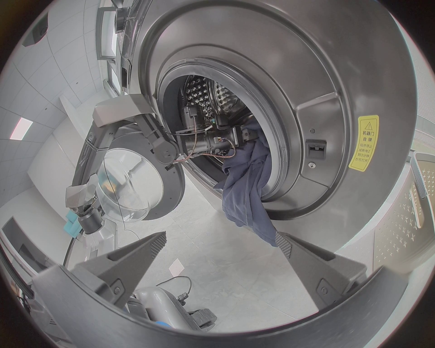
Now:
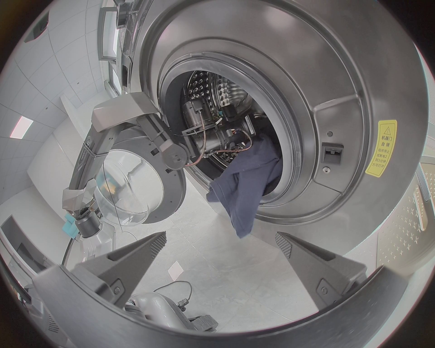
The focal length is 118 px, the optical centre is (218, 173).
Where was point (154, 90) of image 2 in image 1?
[153, 93]
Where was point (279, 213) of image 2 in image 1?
[273, 208]
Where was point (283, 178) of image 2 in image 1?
[272, 174]
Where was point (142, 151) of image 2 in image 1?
[141, 150]
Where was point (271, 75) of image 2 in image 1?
[256, 79]
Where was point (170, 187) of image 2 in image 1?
[170, 184]
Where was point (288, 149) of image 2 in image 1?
[275, 146]
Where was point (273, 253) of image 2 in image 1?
[270, 248]
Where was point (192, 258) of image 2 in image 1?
[192, 254]
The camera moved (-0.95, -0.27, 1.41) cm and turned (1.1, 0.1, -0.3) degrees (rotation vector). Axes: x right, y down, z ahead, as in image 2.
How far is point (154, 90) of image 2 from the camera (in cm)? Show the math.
In image 1: (153, 93)
Lens distortion: too large to triangulate
Depth by eye ≈ 21.0 cm
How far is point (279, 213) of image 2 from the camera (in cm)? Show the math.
In image 1: (273, 208)
Lens distortion: too large to triangulate
Depth by eye ≈ 22.6 cm
